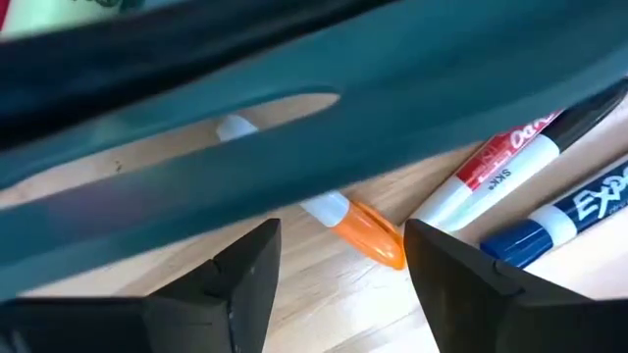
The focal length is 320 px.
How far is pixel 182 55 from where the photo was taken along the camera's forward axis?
90 mm

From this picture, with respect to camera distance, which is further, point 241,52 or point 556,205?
point 556,205

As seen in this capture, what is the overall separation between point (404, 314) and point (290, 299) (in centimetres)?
5.8

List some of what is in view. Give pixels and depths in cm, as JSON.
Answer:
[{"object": "orange-capped marker", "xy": [368, 230], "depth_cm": 11.8}, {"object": "red marker", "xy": [482, 165], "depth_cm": 11.7}, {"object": "blue marker", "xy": [559, 221], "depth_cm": 13.0}]

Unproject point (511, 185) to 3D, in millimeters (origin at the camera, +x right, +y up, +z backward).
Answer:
(77, -2, -124)

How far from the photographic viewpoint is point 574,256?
0.536 ft

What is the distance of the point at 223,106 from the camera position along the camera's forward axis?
0.095 metres

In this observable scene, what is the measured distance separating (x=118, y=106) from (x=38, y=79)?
19mm

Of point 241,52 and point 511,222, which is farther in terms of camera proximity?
point 511,222

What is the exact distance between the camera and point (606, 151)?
0.141m

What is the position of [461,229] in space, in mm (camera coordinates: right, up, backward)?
(64, -22, -139)

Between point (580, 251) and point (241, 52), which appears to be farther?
point (580, 251)

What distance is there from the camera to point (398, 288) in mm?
144

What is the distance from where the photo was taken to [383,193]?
12.3cm

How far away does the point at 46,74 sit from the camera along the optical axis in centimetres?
8.3

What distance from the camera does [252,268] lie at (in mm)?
73

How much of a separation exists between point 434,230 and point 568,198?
81mm

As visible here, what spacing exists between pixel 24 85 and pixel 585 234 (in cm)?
23.2
